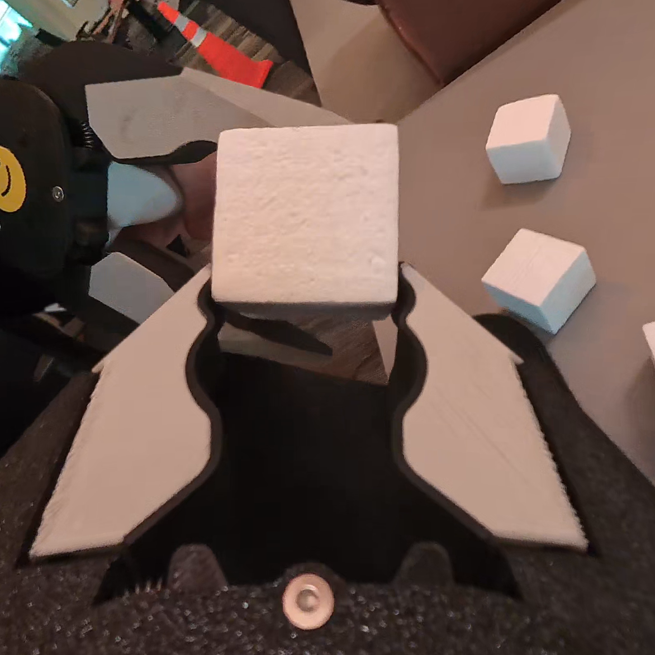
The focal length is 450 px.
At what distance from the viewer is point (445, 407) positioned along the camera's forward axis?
84mm

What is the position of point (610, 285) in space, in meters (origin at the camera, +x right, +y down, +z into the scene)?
(0.201, -0.030, 0.326)

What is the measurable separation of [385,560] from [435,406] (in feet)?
0.855

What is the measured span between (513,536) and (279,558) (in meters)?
0.229

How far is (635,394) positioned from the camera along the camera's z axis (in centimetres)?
29.1

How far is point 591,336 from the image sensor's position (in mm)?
320

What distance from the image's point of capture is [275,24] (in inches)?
36.22

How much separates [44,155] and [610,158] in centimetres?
39.6

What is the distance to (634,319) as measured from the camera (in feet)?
1.011

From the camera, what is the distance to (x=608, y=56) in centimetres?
40.6

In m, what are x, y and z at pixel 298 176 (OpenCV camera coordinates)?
(-0.008, -0.040, 0.117)

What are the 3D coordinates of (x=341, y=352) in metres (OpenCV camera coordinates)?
(0.044, 0.078, 1.456)

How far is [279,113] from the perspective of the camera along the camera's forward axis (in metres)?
0.134

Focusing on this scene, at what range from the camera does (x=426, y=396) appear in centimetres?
8.7

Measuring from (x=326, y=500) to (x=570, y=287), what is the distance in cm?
21.9

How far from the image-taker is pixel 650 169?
0.343 m
